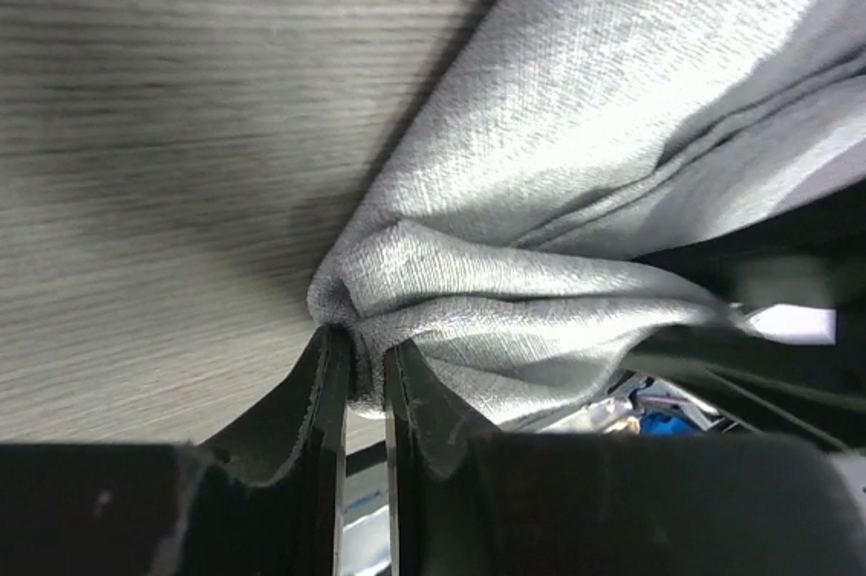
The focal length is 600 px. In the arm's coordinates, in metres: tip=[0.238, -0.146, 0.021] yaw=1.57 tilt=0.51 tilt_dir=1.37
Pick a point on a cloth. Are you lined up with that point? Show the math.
Cloth: at (643, 100)
Spot straight below the gripper: (341, 299)
Error right in the picture ~ 0.056 m
Error up in the picture ~ 0.058 m
Picture right, in the arm's axes = (cos(yaw), sin(yaw)) = (cos(1.57), sin(1.57)) = (0.001, 1.000)
Picture up, in the arm's axes = (-sin(yaw), cos(yaw)) = (-1.000, 0.001)
Move = error right * picture right + error up * picture up = 0.056 * (0.001, 1.000) + 0.058 * (-1.000, 0.001) = (-0.058, 0.056) m
Target = tip + move = (0.238, -0.146) + (-0.058, 0.056) = (0.180, -0.090) m
Length of the move = sqrt((-0.058)**2 + 0.056**2) = 0.081 m
Lined up (within 0.02 m)? 0.081 >= 0.02, so no
